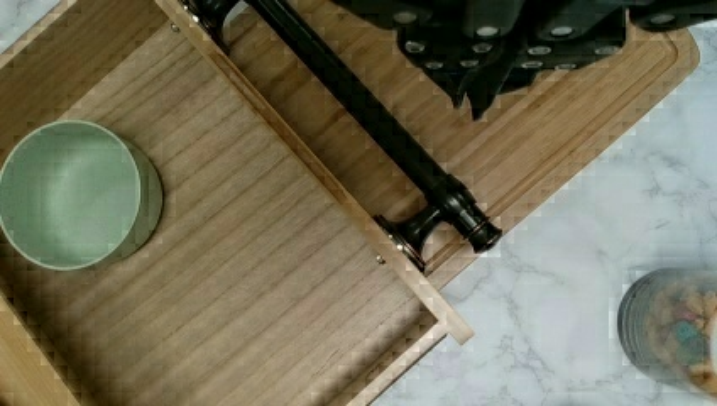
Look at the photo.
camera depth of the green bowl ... 42.9 cm
